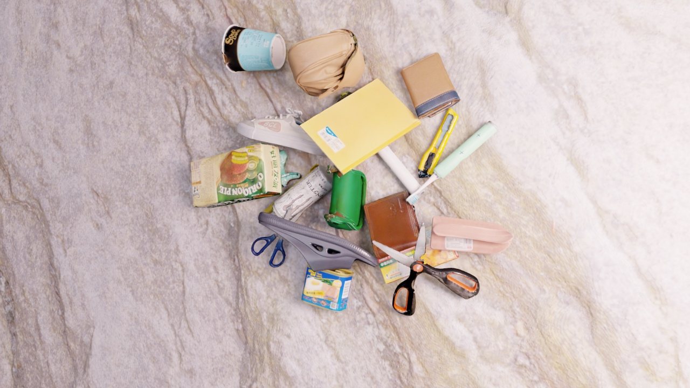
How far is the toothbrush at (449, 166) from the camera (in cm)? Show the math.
Edges: (406, 201), (494, 124)
Real span across the line of sight ≈ 22.7 cm
Apparent span = √((494 - 406)² + (201 - 124)²) = 117 px
Focal length ≈ 490 px
Distance = focal length × real span / apparent span = 490 × 22.7 / 117 = 95.1 cm
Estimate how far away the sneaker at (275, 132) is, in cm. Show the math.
Edges: (237, 130), (322, 151)
Real span across the line of sight ≈ 19.7 cm
Apparent span = √((322 - 237)² + (151 - 130)²) = 88 px
Distance = focal length × real span / apparent span = 490 × 19.7 / 88 = 109.7 cm
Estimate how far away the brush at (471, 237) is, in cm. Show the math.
Edges: (431, 231), (512, 239)
Real span across the line of sight ≈ 14.9 cm
Apparent span = √((512 - 431)² + (239 - 231)²) = 81 px
Distance = focal length × real span / apparent span = 490 × 14.9 / 81 = 90.1 cm
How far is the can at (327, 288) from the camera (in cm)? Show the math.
Edges: (304, 283), (349, 291)
Real span across the line of sight ≈ 9.8 cm
Apparent span = √((349 - 304)² + (291 - 283)²) = 46 px
Distance = focal length × real span / apparent span = 490 × 9.8 / 46 = 104.4 cm
